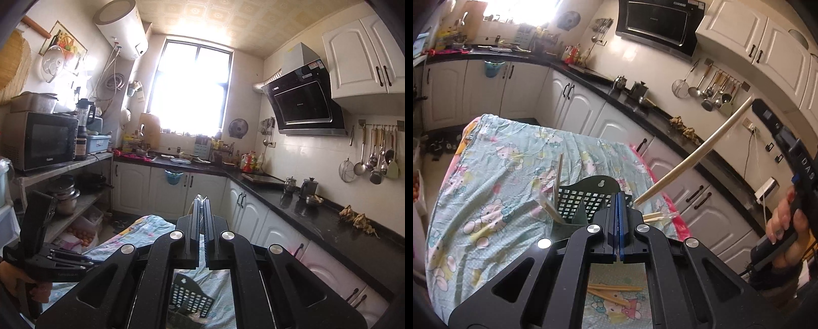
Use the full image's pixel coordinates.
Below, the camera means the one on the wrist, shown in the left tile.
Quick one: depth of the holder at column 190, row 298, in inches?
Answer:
10.9
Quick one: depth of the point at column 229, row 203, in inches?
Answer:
60.6
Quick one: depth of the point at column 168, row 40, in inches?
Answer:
73.9
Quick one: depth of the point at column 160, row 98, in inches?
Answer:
78.9
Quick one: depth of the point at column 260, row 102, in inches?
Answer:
85.1
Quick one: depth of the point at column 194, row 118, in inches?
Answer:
83.7
